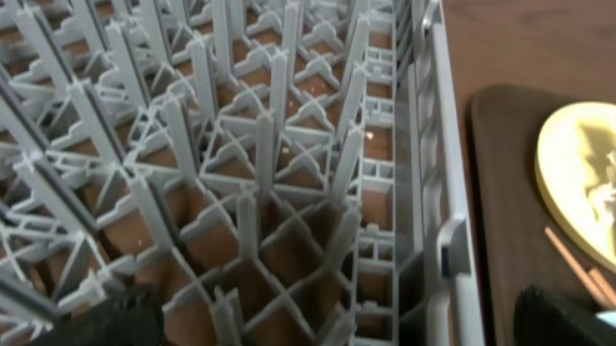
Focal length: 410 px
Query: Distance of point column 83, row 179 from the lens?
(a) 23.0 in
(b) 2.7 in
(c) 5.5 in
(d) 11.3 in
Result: d
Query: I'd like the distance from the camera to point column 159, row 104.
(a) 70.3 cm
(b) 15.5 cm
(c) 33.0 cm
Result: c
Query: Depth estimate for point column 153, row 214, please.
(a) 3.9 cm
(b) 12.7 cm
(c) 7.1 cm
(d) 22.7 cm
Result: d
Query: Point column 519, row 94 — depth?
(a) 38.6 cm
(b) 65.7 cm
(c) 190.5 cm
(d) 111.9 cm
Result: a
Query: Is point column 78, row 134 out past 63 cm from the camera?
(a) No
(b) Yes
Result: a
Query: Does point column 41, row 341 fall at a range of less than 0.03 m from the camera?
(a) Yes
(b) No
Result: b
